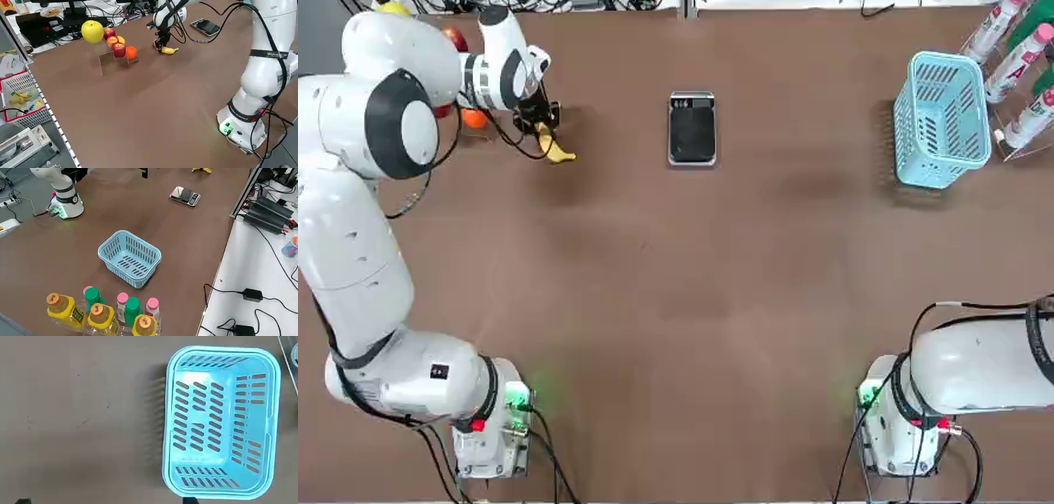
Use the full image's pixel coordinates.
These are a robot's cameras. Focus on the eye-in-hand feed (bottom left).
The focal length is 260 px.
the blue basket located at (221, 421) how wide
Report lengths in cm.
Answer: 20.5
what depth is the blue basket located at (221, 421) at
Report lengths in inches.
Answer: 23.7
